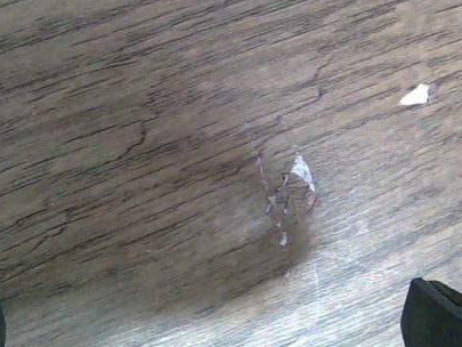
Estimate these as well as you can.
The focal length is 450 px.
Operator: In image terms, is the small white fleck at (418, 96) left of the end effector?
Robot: No.
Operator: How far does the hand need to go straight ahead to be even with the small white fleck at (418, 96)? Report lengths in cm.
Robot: 4.0 cm.
